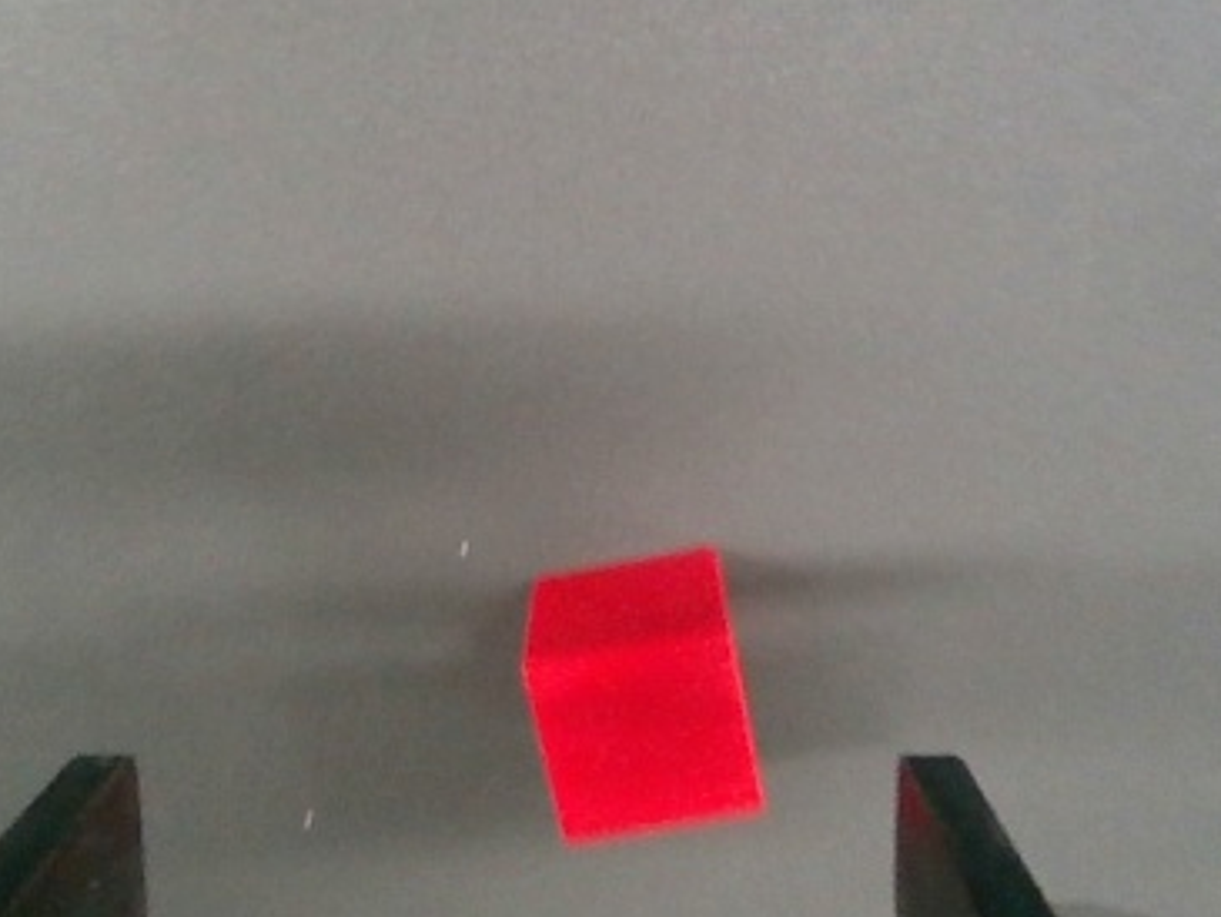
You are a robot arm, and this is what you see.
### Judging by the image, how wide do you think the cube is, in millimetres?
34 mm.

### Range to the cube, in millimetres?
205 mm.

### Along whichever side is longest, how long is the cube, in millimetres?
49 mm.

